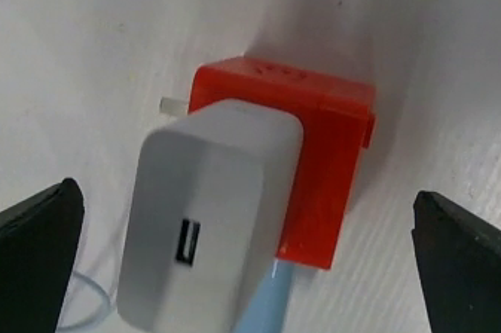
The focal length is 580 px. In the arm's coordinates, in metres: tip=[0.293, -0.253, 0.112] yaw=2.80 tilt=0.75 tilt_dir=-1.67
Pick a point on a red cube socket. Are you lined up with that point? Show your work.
Red cube socket: at (304, 159)
Where the gripper would land if lowered vertically: (246, 202)
Offset right in the picture ~ 0.006 m
Offset up in the picture ~ 0.003 m
Picture right, in the arm's axes = (cos(yaw), sin(yaw)) = (cos(2.80), sin(2.80)) = (-0.942, 0.335)
Picture up, in the arm's axes = (-sin(yaw), cos(yaw)) = (-0.335, -0.942)
Move = offset right * picture right + offset up * picture up = 0.006 * (-0.942, 0.335) + 0.003 * (-0.335, -0.942) = (-0.007, -0.001) m
Target = tip + move = (0.293, -0.253) + (-0.007, -0.001) = (0.286, -0.254) m
Distance to move = sqrt((-0.007)**2 + (-0.001)**2) = 0.007 m
Lined up (within 0.02 m)? 0.007 < 0.02, so yes
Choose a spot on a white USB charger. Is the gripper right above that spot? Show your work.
White USB charger: at (205, 228)
Where the gripper would land if lowered vertically: (246, 202)
Offset right in the picture ~ -0.007 m
Offset up in the picture ~ -0.004 m
Picture right, in the arm's axes = (cos(yaw), sin(yaw)) = (cos(2.80), sin(2.80)) = (-0.942, 0.335)
Picture up, in the arm's axes = (-sin(yaw), cos(yaw)) = (-0.335, -0.942)
Move = offset right * picture right + offset up * picture up = -0.007 * (-0.942, 0.335) + (-0.004) * (-0.335, -0.942) = (0.008, 0.001) m
Target = tip + move = (0.293, -0.253) + (0.008, 0.001) = (0.301, -0.252) m
Distance to move = sqrt(0.008**2 + 0.001**2) = 0.008 m
Lined up (within 0.02 m)? 0.008 < 0.02, so yes
